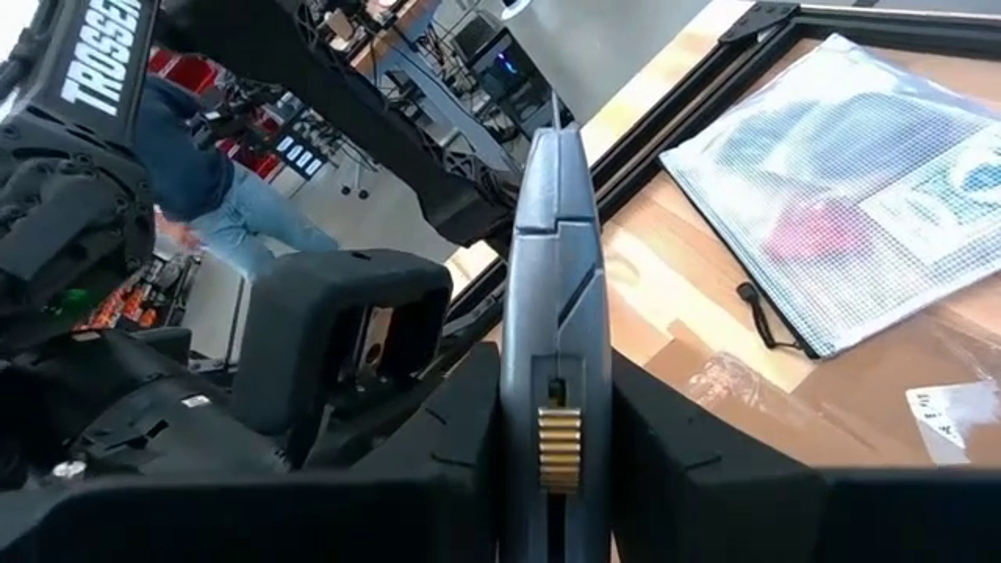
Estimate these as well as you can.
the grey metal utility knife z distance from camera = 3.2 inches
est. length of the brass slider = 0.5 inches
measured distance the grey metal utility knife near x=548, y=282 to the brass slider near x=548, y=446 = 1.0 inches
